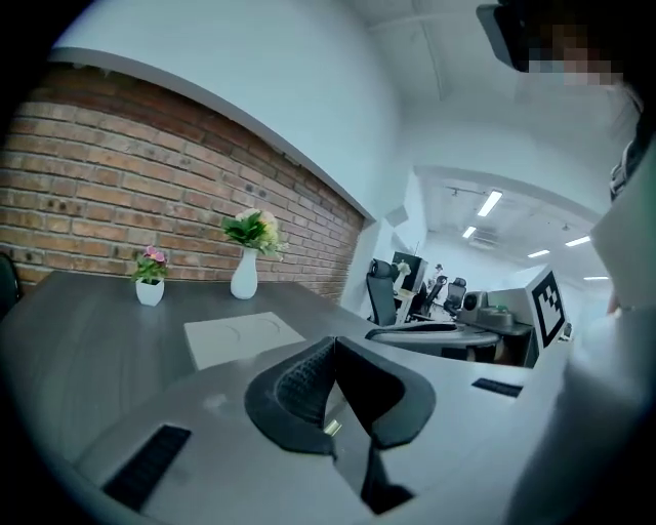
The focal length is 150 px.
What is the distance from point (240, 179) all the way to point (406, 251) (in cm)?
303.4

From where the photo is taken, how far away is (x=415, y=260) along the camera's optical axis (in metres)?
1.785

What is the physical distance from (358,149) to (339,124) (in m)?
0.249

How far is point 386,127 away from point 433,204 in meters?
3.302

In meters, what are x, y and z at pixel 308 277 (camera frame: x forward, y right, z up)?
(1.088, -0.155, -0.110)

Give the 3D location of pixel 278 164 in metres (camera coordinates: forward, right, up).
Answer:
(0.670, -0.254, 0.482)

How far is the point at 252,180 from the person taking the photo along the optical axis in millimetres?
604

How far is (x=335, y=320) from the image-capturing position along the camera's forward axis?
0.624 meters

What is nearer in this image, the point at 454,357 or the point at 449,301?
the point at 454,357

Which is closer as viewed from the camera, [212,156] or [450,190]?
[212,156]

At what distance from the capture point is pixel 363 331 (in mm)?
584

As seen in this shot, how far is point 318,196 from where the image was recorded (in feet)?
3.111

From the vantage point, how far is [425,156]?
4.141 ft

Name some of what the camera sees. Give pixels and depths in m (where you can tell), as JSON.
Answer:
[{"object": "small pot", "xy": [150, 289]}, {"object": "lid", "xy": [246, 335], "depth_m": 0.299}]

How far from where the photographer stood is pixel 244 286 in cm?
53.8

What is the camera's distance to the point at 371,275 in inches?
51.21

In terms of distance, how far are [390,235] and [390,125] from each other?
117.6 cm

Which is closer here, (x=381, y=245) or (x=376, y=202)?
(x=376, y=202)
